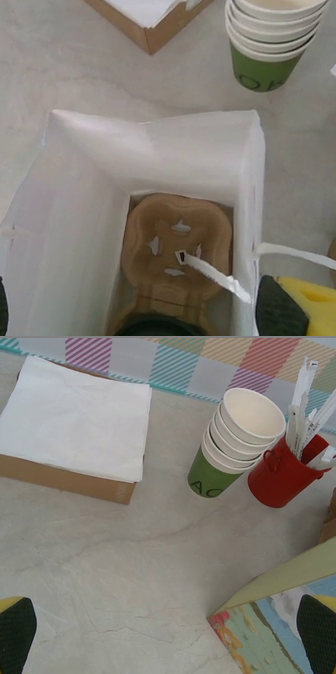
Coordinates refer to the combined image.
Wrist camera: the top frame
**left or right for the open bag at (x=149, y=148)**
right

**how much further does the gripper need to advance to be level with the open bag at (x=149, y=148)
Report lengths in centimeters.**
15cm

